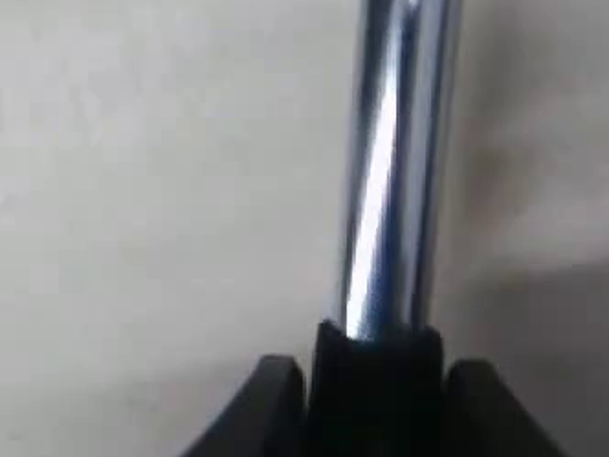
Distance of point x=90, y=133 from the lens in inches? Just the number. 6.0
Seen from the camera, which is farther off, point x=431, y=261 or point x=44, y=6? point x=44, y=6
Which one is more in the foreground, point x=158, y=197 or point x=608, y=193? point x=608, y=193
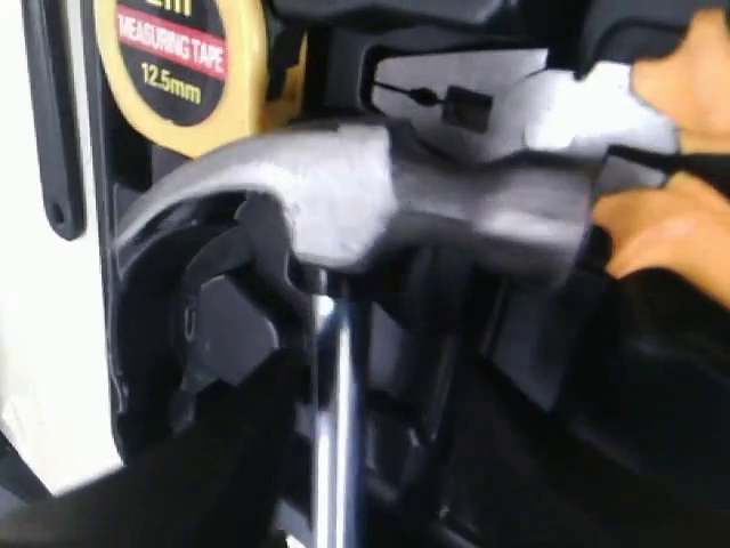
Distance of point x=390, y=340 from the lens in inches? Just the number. 5.6
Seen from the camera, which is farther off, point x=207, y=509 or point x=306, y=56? point x=306, y=56
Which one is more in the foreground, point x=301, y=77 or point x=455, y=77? point x=455, y=77
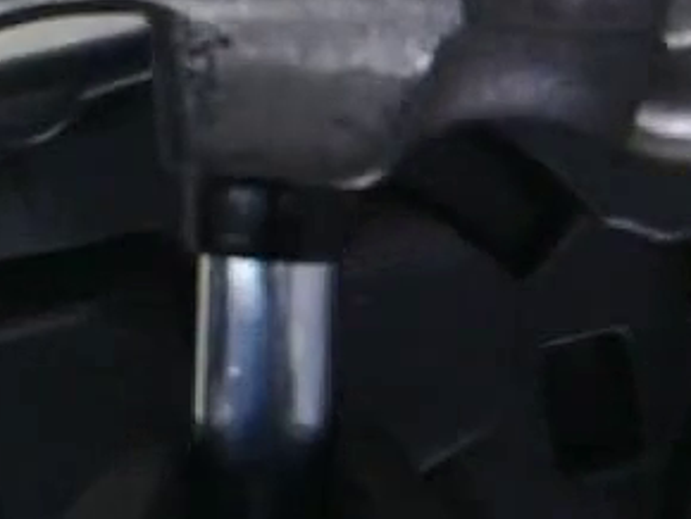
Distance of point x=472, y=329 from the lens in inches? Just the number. 8.6
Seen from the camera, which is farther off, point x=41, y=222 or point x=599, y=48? point x=41, y=222
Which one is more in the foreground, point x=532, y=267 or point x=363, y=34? point x=363, y=34
